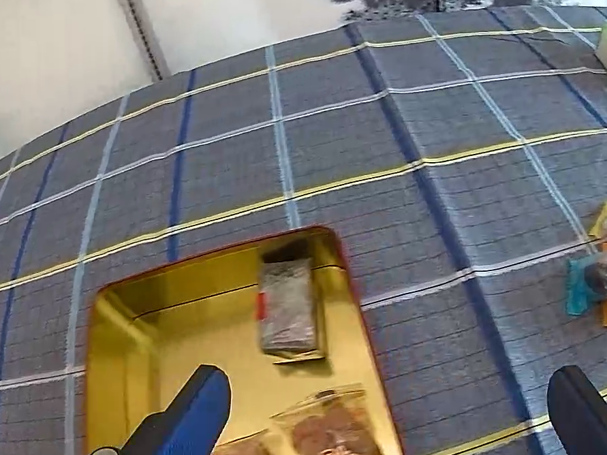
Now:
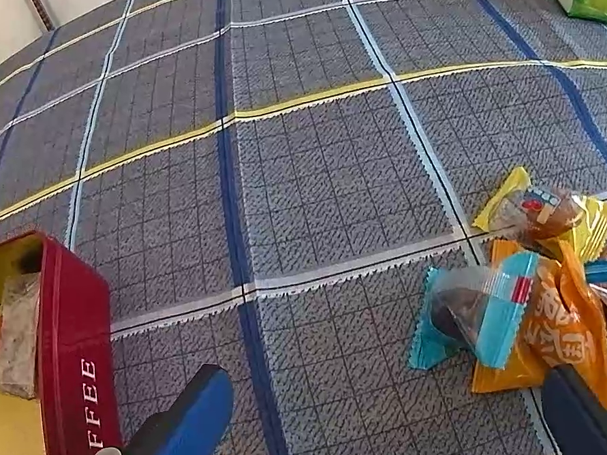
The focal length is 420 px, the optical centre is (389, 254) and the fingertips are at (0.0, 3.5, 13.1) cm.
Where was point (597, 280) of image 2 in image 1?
out of view
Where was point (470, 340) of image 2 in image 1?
out of view
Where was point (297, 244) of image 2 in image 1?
[491, 246]
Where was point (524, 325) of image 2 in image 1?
out of view
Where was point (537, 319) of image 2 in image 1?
out of view
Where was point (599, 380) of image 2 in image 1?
out of view
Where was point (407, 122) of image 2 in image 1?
[539, 172]
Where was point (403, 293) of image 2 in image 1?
[557, 273]
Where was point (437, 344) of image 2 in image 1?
[582, 300]
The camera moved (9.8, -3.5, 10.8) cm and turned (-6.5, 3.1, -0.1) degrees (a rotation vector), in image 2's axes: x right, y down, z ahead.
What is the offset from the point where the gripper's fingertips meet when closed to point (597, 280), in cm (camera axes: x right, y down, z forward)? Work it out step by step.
In image 1: out of view, so can't triangulate
Estimated depth ≈ 14.1 cm
Right of the camera ≈ 7.6 cm
Down from the camera ≈ 1.0 cm
From the fingertips = (right, down, depth) - fingertips = (7.6, 1.0, 14.1) - (0.0, 3.5, 13.1) = (7.6, -2.5, 1.0) cm
Between the fingers? no
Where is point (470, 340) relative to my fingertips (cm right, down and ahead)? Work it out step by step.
In image 1: out of view, so can't triangulate
Estimated depth ≈ 13.5 cm
Right of the camera ≈ 2.7 cm
Down from the camera ≈ 2.9 cm
From the fingertips = (right, down, depth) - fingertips = (2.7, 2.9, 13.5) - (0.0, 3.5, 13.1) = (2.7, -0.6, 0.4) cm
Between the fingers? maybe
